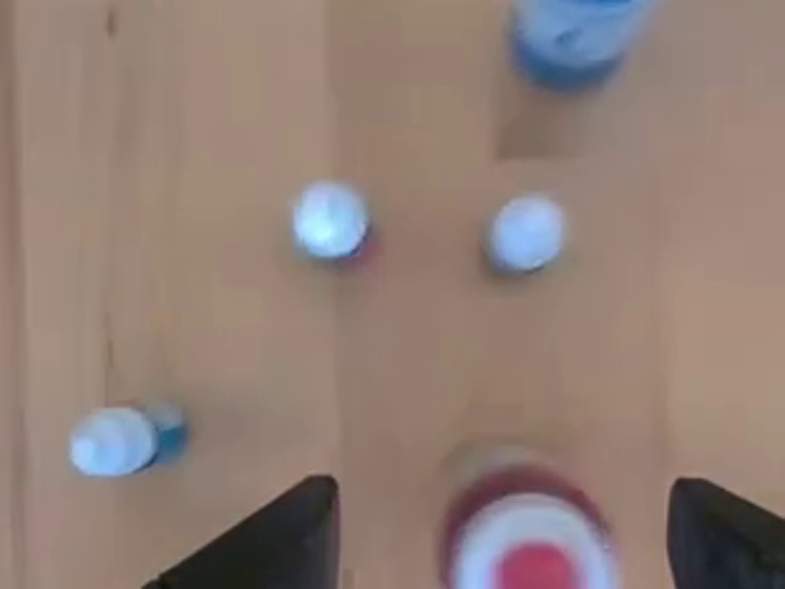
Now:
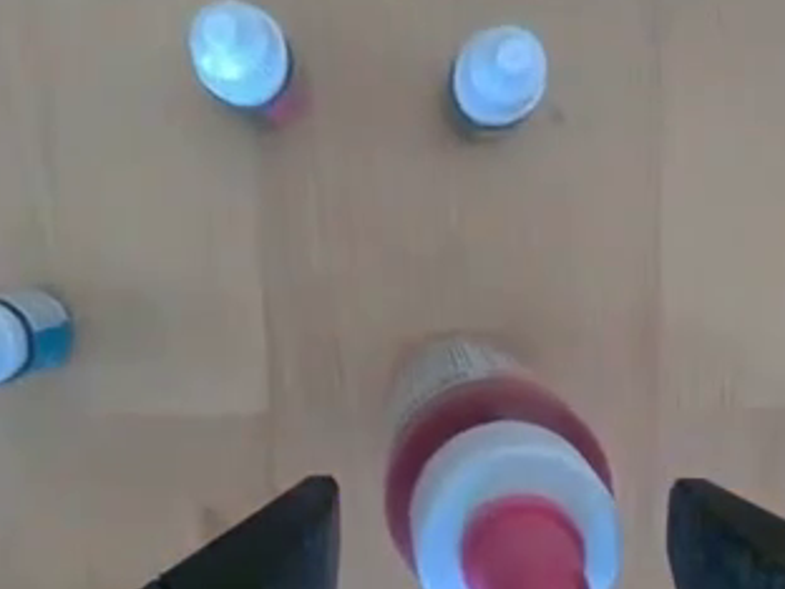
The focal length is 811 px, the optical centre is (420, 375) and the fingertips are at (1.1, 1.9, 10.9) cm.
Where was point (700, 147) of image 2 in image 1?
[695, 283]
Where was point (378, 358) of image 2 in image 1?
[430, 455]
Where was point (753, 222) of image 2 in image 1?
[744, 343]
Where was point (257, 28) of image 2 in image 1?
[345, 200]
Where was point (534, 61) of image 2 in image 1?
[553, 221]
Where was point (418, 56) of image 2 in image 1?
[467, 217]
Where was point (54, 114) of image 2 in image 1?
[184, 264]
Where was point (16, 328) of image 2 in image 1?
[148, 428]
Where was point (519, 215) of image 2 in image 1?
[546, 338]
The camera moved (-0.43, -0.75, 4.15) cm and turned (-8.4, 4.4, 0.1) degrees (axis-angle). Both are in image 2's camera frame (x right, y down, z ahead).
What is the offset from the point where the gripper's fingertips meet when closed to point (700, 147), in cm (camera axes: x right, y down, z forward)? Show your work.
Match in image 1: (695, 283)
Lens distortion: small
With the camera's turn undone = (695, 283) rotated by (8.4, -4.4, -0.1) degrees = (633, 163)
Parallax in x = 633 - 700 = -67 px
Pixels from centre = 633 - 420 = 213 px
Depth = (focal length · move right - pixels from centre · move ahead) / parallax = (811 · (-0.43) - 213 · 4.15) / (-67) = (-348.73 - 883.95) / (-67) = -1232.68 / (-67) = 18.4 cm
Right of the camera = (x - centre x) · depth / focal length = (700 - 420) · 18.4 / 811 = 6.4 cm
Down from the camera = (y - centre y) · depth / focal length = (147 - 375) · 18.4 / 811 = -5.2 cm
From the fingertips = (right, down, depth) - fingertips = (6.4, -5.2, 18.4) - (1.1, 1.9, 10.9) = (5.3, -7.1, 7.5) cm
Is that point where the fingertips would close? no
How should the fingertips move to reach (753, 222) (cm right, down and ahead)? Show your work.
Match in image 1: (744, 343)
Lens distortion: small
With the camera's turn undone = (744, 343) rotated by (8.4, -4.4, -0.1) degrees = (678, 224)
Parallax in x = 678 - 753 = -75 px
Pixels from centre = 678 - 420 = 258 px
Depth = (focal length · move right - pixels from centre · move ahead) / parallax = (811 · (-0.43) - 258 · 4.15) / (-75) = (-348.73 - 1070.7) / (-75) = -1419.43 / (-75) = 18.9 cm
Right of the camera = (x - centre x) · depth / focal length = (753 - 420) · 18.9 / 811 = 7.8 cm
Down from the camera = (y - centre y) · depth / focal length = (222 - 375) · 18.9 / 811 = -3.6 cm
From the fingertips = (right, down, depth) - fingertips = (7.8, -3.6, 18.9) - (1.1, 1.9, 10.9) = (6.7, -5.5, 8.0) cm
Is that point where the fingertips would close? no
